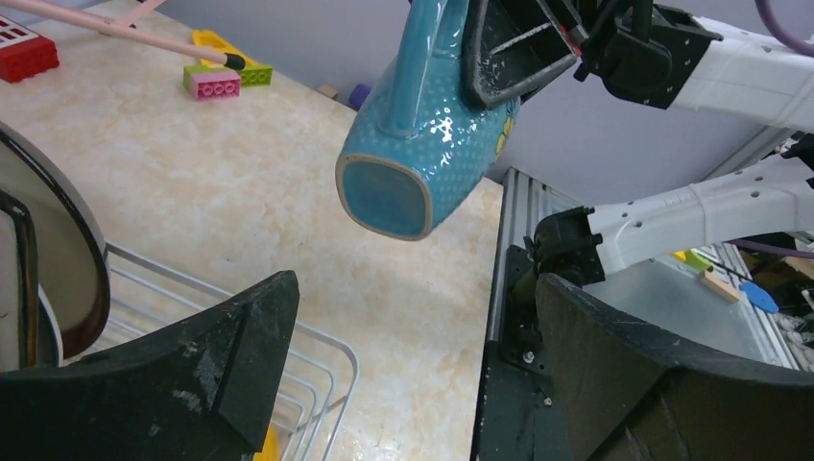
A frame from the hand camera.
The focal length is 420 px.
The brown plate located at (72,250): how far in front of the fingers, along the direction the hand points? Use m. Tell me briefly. Around 0.063 metres to go.
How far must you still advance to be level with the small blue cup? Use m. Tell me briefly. 0.061 metres ahead.
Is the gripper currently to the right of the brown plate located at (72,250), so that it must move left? Yes.
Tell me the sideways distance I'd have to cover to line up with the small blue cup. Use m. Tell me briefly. 0.004 metres right or so.
